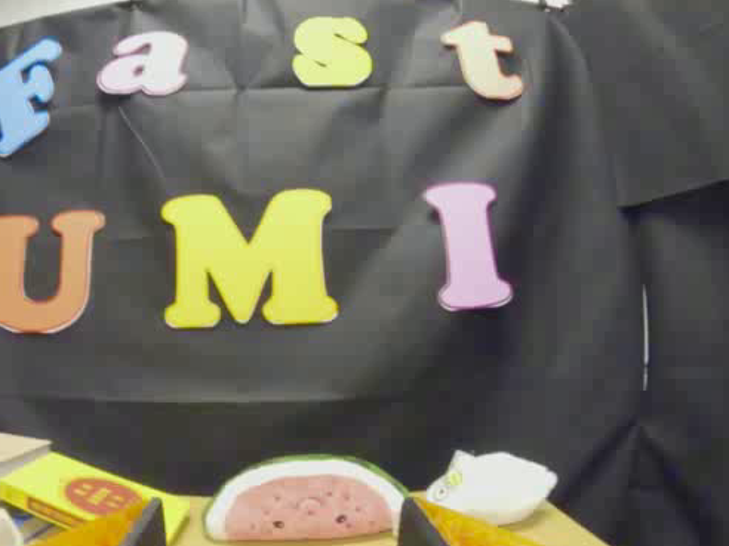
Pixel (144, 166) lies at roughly 38.9 in from the camera.
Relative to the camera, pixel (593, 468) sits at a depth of 37.0 in.
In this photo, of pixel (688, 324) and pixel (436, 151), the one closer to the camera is pixel (688, 324).
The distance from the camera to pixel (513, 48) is 45.8 in.
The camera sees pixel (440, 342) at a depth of 38.5 in.
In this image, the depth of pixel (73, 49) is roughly 40.6 in.
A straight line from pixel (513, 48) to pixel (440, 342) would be 37.5 in long.
